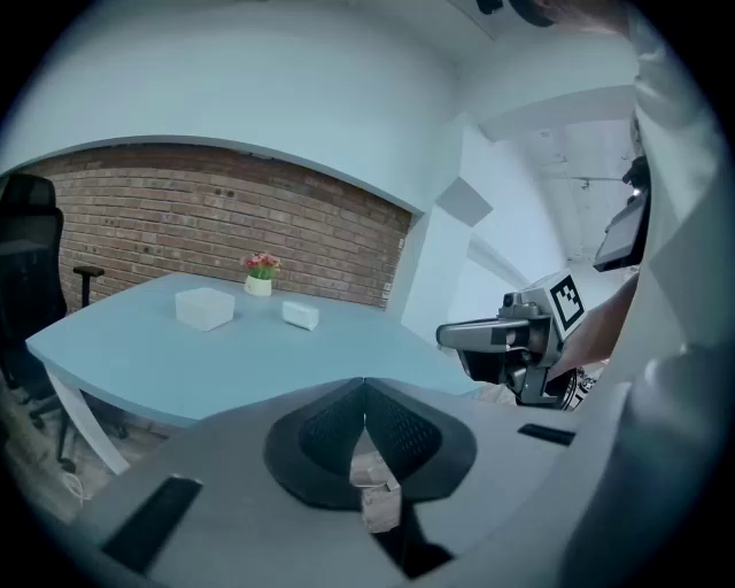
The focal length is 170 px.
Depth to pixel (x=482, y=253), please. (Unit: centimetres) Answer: 143
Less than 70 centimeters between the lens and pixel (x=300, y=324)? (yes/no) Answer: Yes.
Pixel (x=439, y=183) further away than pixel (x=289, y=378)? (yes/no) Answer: Yes.
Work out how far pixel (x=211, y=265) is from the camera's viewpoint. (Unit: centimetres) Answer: 71
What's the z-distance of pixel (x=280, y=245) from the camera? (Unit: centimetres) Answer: 84
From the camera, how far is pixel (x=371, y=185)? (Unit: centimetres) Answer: 83
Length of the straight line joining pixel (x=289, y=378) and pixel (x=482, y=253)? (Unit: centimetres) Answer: 178
